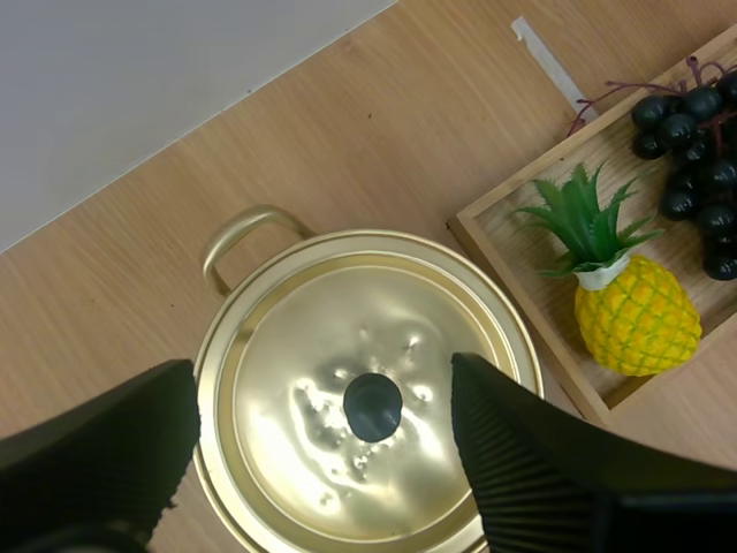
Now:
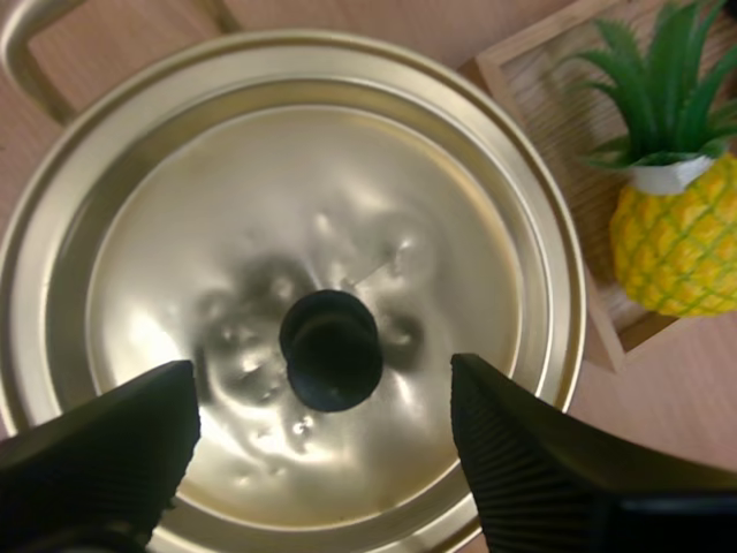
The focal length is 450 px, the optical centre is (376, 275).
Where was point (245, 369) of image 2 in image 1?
[324, 426]
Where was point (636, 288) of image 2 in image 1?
[600, 357]
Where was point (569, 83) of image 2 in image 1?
[528, 219]
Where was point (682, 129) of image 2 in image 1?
[595, 247]
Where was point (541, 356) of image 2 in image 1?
hidden
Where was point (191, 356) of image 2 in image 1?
[291, 420]
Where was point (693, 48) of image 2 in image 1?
[589, 198]
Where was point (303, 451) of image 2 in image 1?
[363, 480]
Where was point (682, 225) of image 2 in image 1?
[612, 309]
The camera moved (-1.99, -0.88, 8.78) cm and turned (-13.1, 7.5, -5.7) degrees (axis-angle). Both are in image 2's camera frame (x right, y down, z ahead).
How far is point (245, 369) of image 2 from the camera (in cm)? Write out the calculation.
Match in image 1: (324, 426)
Lens distortion: small
Corrected for the turn = (324, 426) rotated by (13.1, -7.5, 5.7) degrees = (257, 312)
Shift in y = 312 − 369 = -57 px
Pixels from centre = 312 − 275 = 37 px
Depth = (focal length × move down − pixels from centre × move ahead) / shift = (450 × (-0.88) − 37 × 8.78) / (-57) = (-396 − 324.86) / (-57) = -720.86 / (-57) = 12.6 cm
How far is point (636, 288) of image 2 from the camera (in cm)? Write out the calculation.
Match in image 1: (600, 357)
Lens distortion: small
Corrected for the turn = (600, 357) rotated by (13.1, -7.5, 5.7) degrees = (524, 269)
Shift in x = 524 − 636 = -112 px
Pixels from centre = 524 − 376 = 148 px
Depth = (focal length × move right − pixels from centre × move ahead) / shift = (450 × (-1.99) − 148 × 8.78) / (-112) = (-895.5 − 1299.44) / (-112) = -2194.94 / (-112) = 19.6 cm
